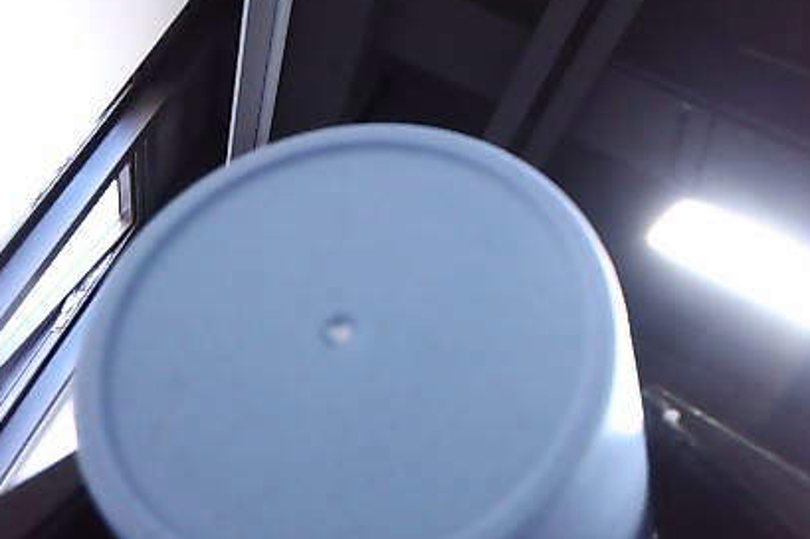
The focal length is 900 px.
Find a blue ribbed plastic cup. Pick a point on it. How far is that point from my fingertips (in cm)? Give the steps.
Where the fingertips would meet: at (404, 422), depth ≈ 13.3 cm
Blue ribbed plastic cup: at (361, 452), depth ≈ 8.6 cm
Forward = object depth − fingertip depth = 8.6 − 13.3 = -4.7 cm
Right of the fingertips ≈ -0.4 cm
Down from the fingertips ≈ -0.7 cm
Total distance = √(forward² + right² + down²) = √((-4.7)² + (-0.4)² + (-0.7)²) = 4.8 cm
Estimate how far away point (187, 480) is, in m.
0.086
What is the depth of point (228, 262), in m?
0.102
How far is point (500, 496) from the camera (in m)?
0.082
